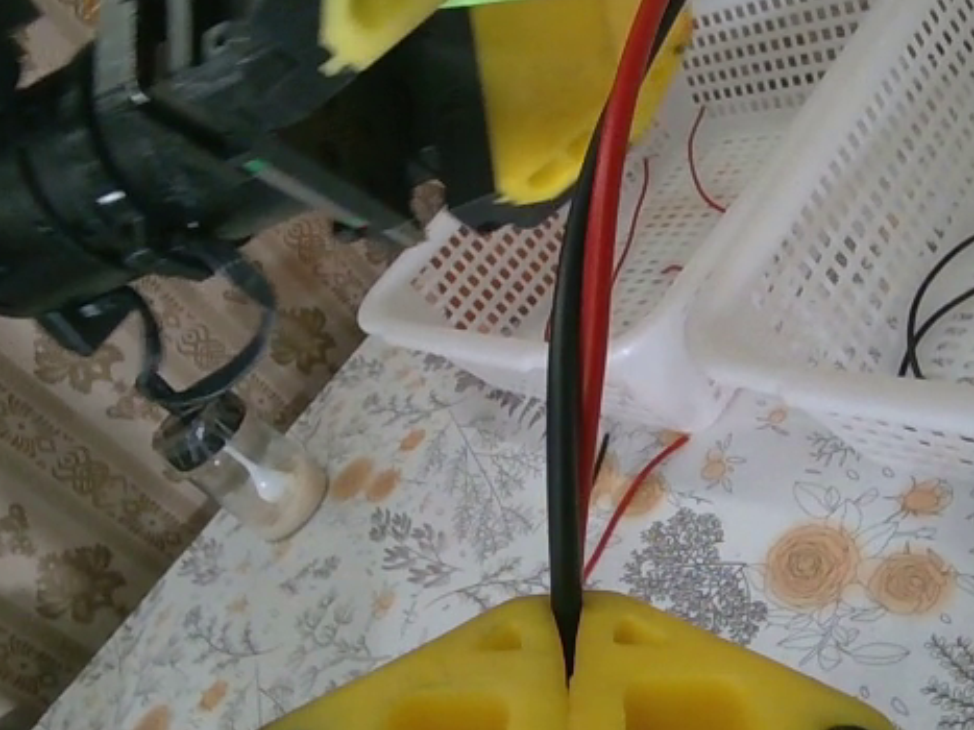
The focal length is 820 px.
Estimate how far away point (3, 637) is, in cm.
64.5
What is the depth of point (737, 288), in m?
0.335
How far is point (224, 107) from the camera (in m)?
0.145
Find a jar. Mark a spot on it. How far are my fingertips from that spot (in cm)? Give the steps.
Where the fingertips would meet: pixel (567, 639), depth ≈ 9.3 cm
Jar: pixel (261, 474), depth ≈ 57.1 cm
Ahead = object depth - fingertip depth = 57.1 - 9.3 = 47.8 cm
Right of the fingertips ≈ -20.9 cm
Down from the fingertips ≈ 6.7 cm
Total distance = sqrt(ahead^2 + right^2 + down^2) = sqrt(47.8^2 + (-20.9)^2 + 6.7^2) = 52.6 cm
